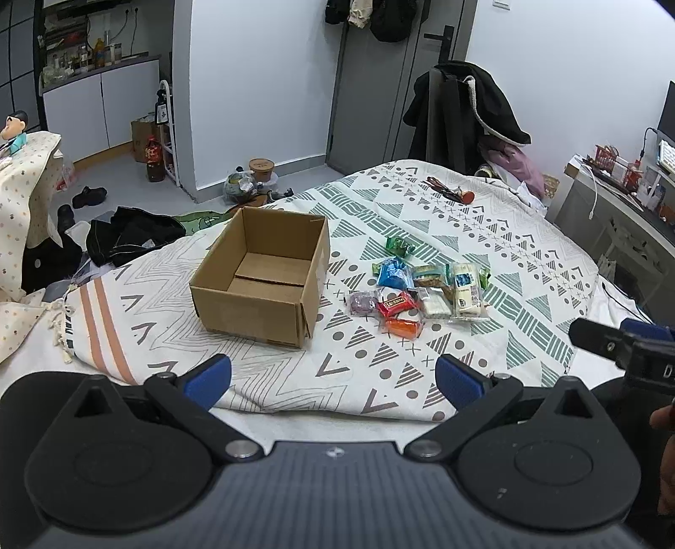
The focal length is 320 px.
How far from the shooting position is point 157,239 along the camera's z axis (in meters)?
1.019

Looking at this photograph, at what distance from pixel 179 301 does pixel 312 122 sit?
64.64 inches

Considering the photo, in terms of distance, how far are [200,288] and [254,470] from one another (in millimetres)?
365

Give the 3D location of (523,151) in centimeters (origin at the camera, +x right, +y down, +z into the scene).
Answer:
(78.2, -53.2, 104.7)

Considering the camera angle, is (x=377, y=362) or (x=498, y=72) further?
(x=498, y=72)

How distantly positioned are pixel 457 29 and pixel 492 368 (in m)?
1.461

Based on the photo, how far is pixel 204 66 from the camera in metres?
1.097

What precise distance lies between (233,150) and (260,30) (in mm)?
672

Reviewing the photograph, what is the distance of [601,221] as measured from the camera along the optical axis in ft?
2.934

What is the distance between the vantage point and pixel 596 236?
3.037ft

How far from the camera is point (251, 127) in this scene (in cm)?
149.4

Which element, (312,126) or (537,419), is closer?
(537,419)

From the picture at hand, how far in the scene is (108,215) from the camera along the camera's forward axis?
1121 mm

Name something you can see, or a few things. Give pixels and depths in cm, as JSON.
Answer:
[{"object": "snacks", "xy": [422, 293], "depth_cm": 49.6}, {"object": "patterned bedspread", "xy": [422, 203], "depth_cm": 78.8}, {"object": "empty cardboard box", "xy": [262, 287], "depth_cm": 51.7}]

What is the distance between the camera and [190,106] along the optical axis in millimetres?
1188

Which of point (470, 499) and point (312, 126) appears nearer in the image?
point (470, 499)

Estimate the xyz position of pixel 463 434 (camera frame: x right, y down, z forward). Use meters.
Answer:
(0.030, 0.036, 0.063)

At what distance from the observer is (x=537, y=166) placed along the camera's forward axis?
1081mm
